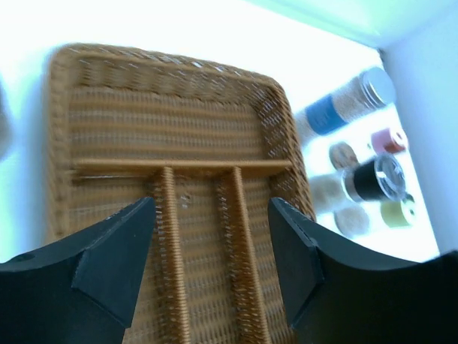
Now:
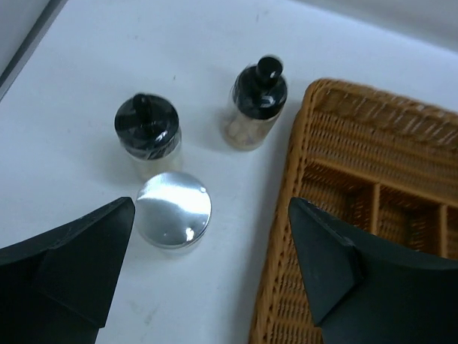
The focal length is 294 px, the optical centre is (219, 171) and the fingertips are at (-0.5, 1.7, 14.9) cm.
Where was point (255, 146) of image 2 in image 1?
[0, 155]
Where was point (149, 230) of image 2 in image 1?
out of view
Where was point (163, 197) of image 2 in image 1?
out of view
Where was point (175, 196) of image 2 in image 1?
out of view
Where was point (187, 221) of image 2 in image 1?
out of view
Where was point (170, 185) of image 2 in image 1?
out of view
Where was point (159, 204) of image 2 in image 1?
out of view
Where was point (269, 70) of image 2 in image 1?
out of view
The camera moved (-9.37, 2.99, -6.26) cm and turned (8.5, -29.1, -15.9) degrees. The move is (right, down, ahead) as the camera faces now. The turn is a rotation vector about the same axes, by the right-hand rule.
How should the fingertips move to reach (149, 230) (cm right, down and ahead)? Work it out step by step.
Match in image 1: out of view, so can't triangulate
Estimated depth ≈ 21.4 cm
Right of the camera = (x - centre x) × depth / focal length = (149 - 219) × 21.4 / 294 = -5.1 cm
Down from the camera = (y - centre y) × depth / focal length = (230 - 171) × 21.4 / 294 = 4.3 cm
Offset = (right, down, depth) - fingertips = (-5.1, 4.3, 21.4) - (-0.5, 1.7, 14.9) = (-4.6, 2.6, 6.5) cm
Between the fingers? no
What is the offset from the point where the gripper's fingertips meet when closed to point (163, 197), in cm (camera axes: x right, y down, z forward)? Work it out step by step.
Match in image 1: out of view, so can't triangulate
Estimated depth ≈ 22.4 cm
Right of the camera = (x - centre x) × depth / focal length = (163 - 219) × 22.4 / 294 = -4.3 cm
Down from the camera = (y - centre y) × depth / focal length = (197 - 171) × 22.4 / 294 = 2.0 cm
Offset = (right, down, depth) - fingertips = (-4.3, 2.0, 22.4) - (-0.5, 1.7, 14.9) = (-3.8, 0.3, 7.5) cm
Between the fingers? no
